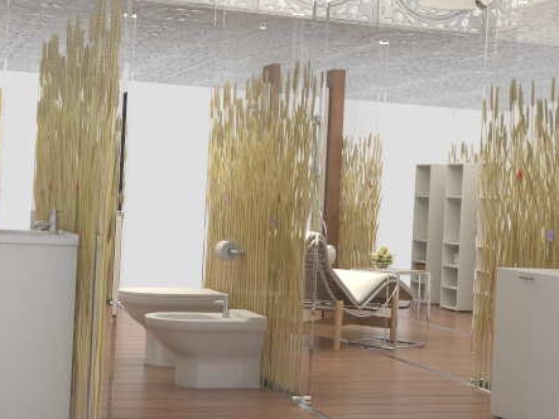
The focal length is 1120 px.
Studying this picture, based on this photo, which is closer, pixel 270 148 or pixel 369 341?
pixel 270 148

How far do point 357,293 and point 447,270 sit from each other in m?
3.46

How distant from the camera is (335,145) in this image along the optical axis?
456 inches

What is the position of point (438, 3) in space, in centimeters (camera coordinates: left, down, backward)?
(-156, -203, -1098)

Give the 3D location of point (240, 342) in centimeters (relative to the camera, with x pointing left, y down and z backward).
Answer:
(21, 70, -592)

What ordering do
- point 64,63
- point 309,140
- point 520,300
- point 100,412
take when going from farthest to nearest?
1. point 309,140
2. point 520,300
3. point 64,63
4. point 100,412

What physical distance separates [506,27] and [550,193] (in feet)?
3.46

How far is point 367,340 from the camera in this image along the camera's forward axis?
820 cm

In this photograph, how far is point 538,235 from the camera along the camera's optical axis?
228 inches

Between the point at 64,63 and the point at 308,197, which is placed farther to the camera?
the point at 308,197

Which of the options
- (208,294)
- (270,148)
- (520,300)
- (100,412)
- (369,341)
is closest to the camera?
(100,412)

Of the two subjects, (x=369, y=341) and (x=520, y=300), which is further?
(x=369, y=341)

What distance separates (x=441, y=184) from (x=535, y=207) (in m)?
5.91

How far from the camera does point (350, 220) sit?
11344 mm

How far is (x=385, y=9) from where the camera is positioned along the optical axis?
11.1 m

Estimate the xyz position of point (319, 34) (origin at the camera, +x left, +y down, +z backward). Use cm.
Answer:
(-20, -87, -558)

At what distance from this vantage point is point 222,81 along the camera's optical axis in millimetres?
6946

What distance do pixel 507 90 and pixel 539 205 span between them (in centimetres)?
73

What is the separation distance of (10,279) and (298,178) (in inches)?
74.0

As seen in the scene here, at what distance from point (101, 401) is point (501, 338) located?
2210mm

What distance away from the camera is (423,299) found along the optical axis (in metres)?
11.9

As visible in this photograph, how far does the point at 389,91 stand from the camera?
56.8 feet

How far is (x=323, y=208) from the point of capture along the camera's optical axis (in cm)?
1166
